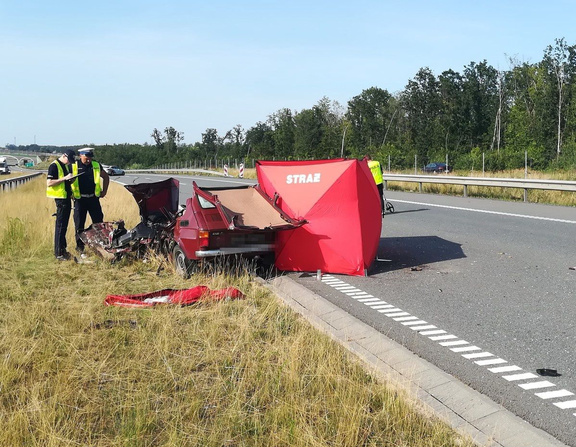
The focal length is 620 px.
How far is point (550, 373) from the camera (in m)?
4.70
